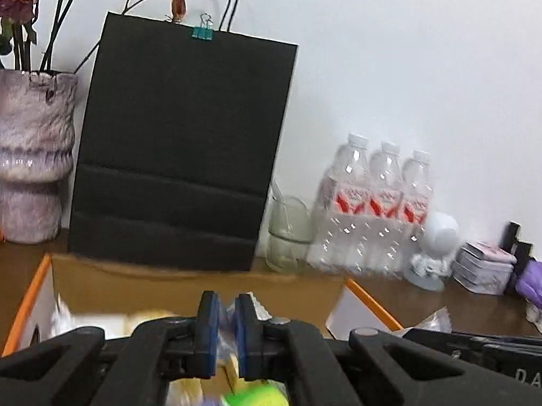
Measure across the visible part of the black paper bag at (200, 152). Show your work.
Physical size ≈ 25.4 cm
Opposite edges: (82, 130), (273, 166)
Size in pixels = √((273 − 82)² + (166 − 130)²) = 194 px
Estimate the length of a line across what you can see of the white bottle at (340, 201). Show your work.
Physical size ≈ 8.5 cm
Opposite edges: (317, 197), (367, 207)
Size in pixels = √((367 − 317)² + (207 − 197)²) = 51 px
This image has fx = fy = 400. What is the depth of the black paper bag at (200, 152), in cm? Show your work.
Distance = focal length × physical size / size in pixels = 400 × 25.4 / 194 = 52.4 cm
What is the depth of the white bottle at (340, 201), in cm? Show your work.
Distance = focal length × physical size / size in pixels = 400 × 8.5 / 51 = 66.7 cm
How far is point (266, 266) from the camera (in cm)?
63.5
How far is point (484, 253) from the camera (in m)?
0.655
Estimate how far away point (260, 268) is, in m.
0.626
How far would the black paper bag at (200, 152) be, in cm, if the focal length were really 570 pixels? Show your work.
Distance = focal length × physical size / size in pixels = 570 × 25.4 / 194 = 74.6 cm
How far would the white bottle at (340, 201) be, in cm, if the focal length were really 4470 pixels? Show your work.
Distance = focal length × physical size / size in pixels = 4470 × 8.5 / 51 = 745.0 cm
